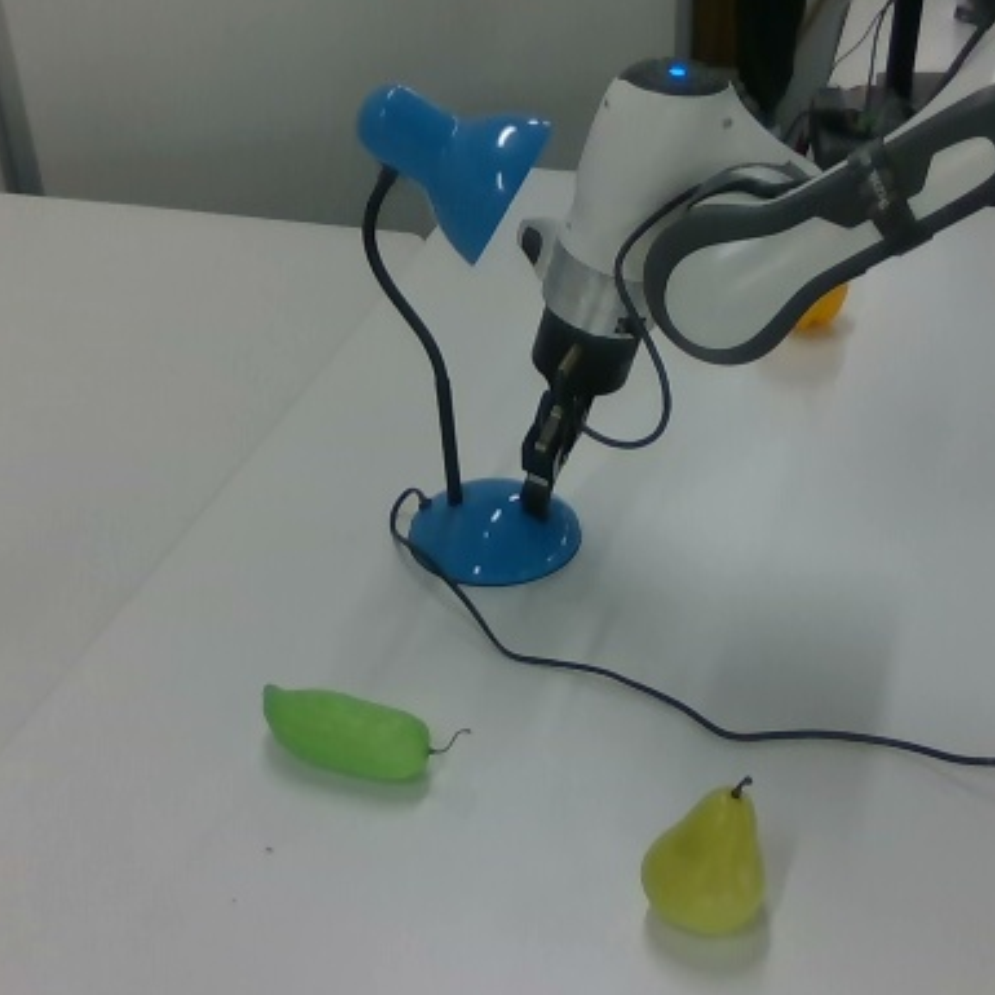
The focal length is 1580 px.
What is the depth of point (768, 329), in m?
0.961
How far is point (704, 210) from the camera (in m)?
0.965
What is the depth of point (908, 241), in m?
0.917
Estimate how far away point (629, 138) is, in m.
1.009
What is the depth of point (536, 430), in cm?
118.6
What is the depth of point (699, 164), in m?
1.019
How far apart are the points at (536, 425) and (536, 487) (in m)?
0.057
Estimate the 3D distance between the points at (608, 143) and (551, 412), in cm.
20.7
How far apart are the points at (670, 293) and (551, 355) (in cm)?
17.5
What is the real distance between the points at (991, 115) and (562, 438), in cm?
39.9
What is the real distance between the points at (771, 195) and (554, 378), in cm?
22.0
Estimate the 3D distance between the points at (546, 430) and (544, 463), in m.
0.025
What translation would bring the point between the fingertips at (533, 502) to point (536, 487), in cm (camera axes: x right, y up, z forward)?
0.1, 1.0, -2.6
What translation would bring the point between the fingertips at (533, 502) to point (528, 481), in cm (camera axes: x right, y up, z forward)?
-0.5, 1.4, -2.7
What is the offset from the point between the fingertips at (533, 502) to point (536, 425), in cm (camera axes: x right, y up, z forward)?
0.0, 5.5, -6.3
